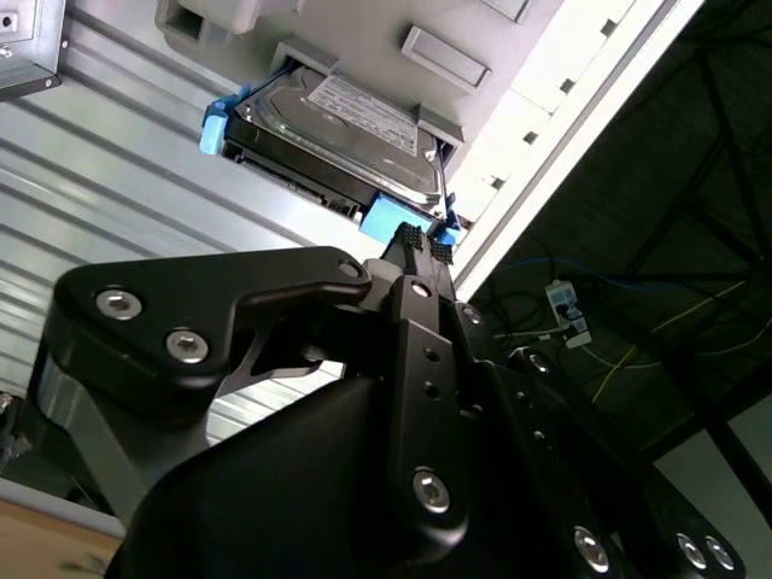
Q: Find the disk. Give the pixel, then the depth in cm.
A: (345,127), 22.7 cm
